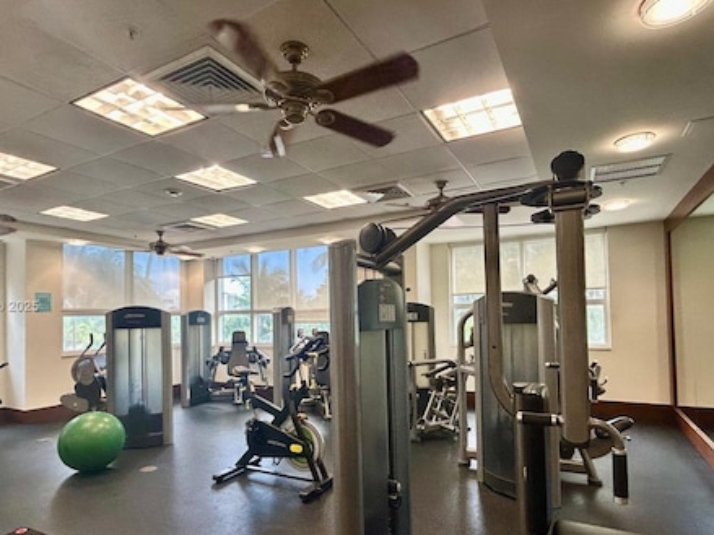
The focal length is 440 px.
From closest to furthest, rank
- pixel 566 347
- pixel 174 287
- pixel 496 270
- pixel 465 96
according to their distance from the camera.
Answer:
pixel 566 347 → pixel 496 270 → pixel 465 96 → pixel 174 287

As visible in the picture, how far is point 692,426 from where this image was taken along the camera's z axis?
4938 millimetres

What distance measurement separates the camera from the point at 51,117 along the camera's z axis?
3.12 meters

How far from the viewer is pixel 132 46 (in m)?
2.36

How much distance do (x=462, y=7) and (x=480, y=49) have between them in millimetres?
377

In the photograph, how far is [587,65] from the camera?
2421 mm

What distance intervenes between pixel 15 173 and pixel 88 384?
3.00 meters

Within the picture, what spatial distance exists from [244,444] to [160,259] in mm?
5025

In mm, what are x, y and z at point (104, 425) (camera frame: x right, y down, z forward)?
(-2527, 1597, 4251)

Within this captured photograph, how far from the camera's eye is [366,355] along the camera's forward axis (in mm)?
2129

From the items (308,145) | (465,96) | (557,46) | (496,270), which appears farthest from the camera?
(308,145)

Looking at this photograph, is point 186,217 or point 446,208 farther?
point 186,217

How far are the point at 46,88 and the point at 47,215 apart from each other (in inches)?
145

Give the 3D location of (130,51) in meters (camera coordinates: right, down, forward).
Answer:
(-1.18, -1.11, 2.41)

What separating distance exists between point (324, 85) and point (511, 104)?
132 cm

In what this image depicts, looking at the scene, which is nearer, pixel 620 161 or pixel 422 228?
pixel 422 228

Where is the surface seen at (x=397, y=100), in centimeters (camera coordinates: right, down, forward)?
(26, -107, 299)

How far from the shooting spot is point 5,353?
667 cm

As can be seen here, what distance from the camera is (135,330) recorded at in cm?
552

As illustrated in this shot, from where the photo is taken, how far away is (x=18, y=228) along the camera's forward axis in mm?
5884

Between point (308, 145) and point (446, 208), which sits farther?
point (308, 145)

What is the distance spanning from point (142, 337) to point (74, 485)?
2.03 metres

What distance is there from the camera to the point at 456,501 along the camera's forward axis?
11.0ft
